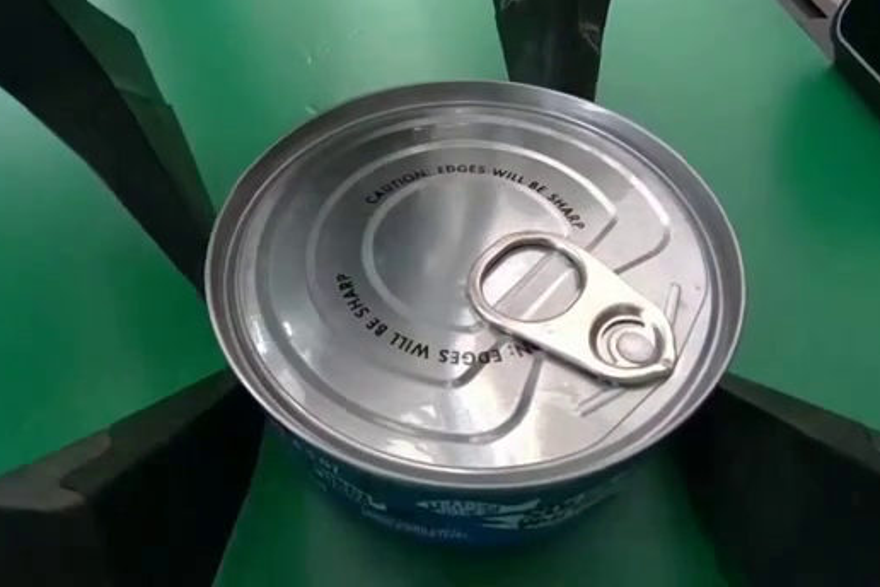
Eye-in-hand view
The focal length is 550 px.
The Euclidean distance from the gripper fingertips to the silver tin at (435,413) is 3.8cm.
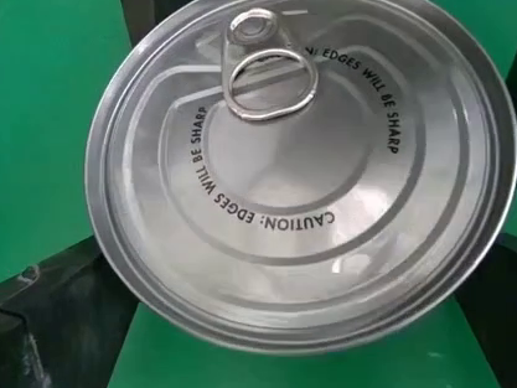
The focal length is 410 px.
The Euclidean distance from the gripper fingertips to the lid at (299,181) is 3.4cm.
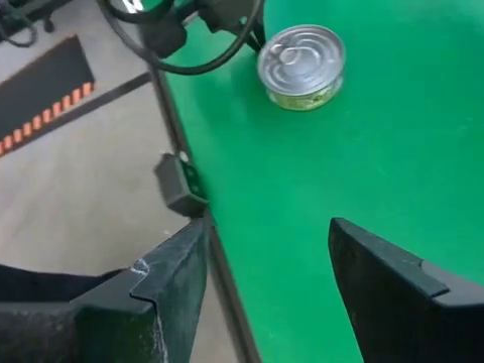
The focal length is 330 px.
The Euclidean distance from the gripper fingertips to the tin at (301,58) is 26.4cm.
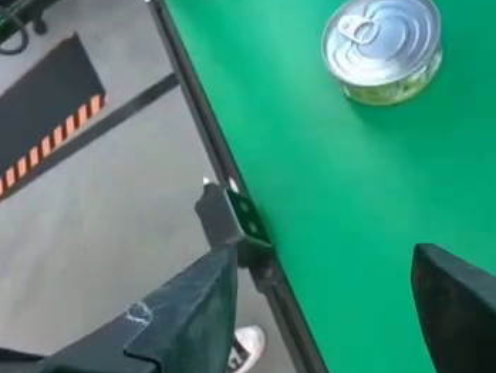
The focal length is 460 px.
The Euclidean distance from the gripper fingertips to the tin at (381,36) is 26.6cm.
